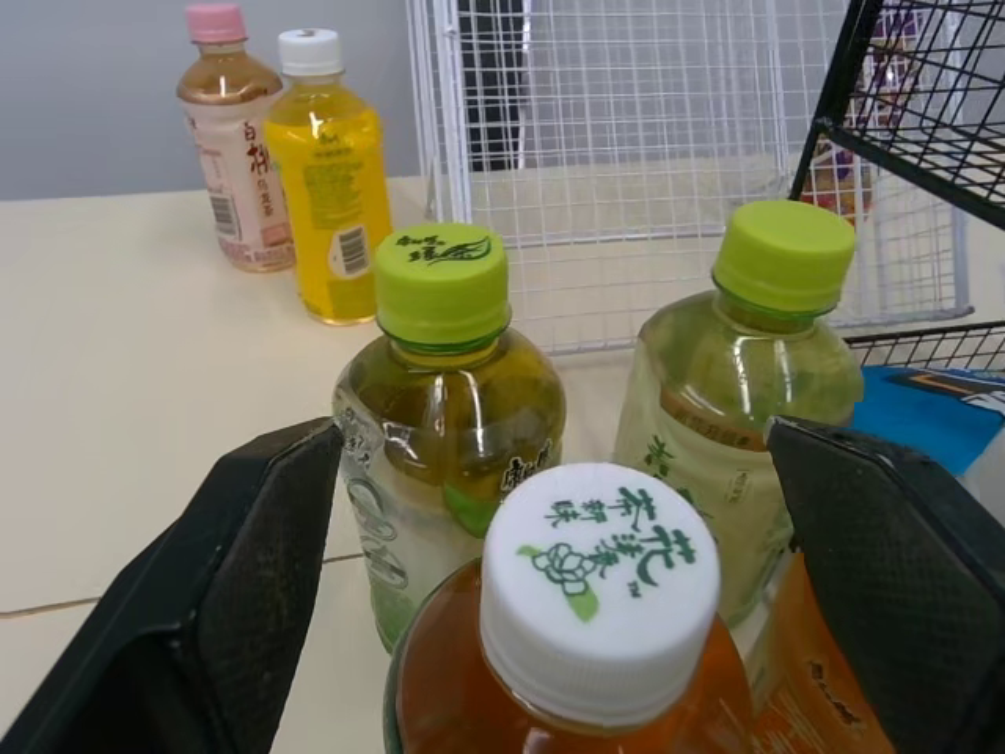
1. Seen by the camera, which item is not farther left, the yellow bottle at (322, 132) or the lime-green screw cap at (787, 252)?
The lime-green screw cap.
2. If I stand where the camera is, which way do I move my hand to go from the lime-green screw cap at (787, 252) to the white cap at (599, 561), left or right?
Left.
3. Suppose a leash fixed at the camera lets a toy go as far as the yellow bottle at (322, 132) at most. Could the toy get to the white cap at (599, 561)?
Yes.
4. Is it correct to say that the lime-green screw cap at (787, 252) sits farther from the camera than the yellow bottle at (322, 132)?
No.
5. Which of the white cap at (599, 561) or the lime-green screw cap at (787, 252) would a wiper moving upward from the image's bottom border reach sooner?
The white cap.
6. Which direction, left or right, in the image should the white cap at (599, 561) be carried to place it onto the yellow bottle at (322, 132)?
Left.
